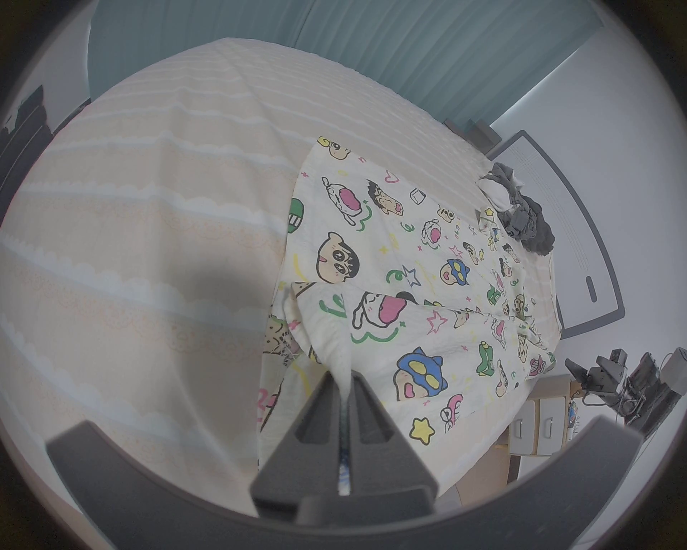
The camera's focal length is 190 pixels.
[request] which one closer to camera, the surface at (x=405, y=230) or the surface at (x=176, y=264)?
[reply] The surface at (x=176, y=264).
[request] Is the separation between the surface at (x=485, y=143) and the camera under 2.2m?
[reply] Yes.
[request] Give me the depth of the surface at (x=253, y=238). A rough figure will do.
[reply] 0.13m.
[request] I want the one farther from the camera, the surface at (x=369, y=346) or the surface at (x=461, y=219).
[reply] The surface at (x=461, y=219).
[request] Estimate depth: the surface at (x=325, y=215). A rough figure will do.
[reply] 0.16m.
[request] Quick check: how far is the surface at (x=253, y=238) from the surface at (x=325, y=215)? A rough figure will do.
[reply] 0.07m.
